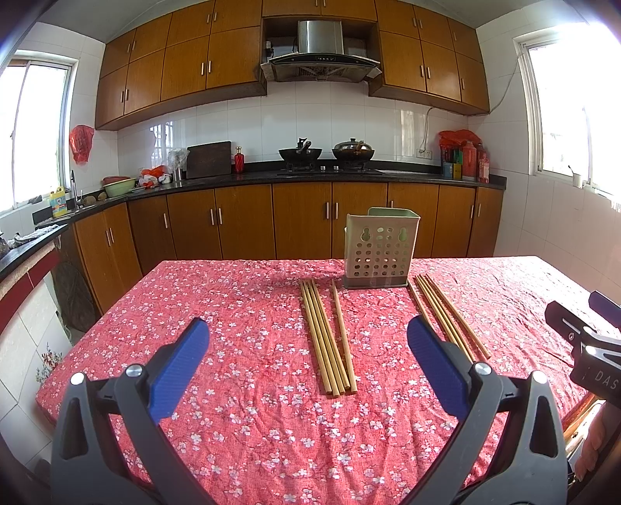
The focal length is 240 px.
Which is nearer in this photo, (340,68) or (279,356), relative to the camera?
(279,356)

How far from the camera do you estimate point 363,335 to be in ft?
1.087

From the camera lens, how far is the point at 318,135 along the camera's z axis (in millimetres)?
1893

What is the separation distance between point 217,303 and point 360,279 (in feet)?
0.900

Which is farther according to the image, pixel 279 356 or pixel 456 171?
pixel 456 171

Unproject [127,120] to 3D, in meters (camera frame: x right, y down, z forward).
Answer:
(-1.688, -1.234, 1.455)

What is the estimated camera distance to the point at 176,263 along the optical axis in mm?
569

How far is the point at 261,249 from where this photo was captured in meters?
1.635

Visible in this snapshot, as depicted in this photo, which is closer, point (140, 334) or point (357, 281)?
point (140, 334)

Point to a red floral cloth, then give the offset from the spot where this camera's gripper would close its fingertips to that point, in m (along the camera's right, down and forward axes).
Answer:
(232, 349), offset (-0.107, 0.099, 0.172)

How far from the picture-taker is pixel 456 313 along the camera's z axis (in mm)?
354

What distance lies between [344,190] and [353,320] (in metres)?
1.272

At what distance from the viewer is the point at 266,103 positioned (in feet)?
5.774

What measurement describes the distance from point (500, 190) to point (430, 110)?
102.4 centimetres

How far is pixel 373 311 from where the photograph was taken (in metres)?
0.386

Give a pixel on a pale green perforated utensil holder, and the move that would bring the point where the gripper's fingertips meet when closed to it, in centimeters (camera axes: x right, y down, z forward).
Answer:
(380, 248), offset (13.1, -4.4, 29.5)

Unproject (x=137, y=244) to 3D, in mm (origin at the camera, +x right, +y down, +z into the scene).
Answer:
(-1390, -71, 1560)

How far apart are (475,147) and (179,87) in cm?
255.5

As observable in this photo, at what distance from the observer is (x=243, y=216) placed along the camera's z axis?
60.56 inches
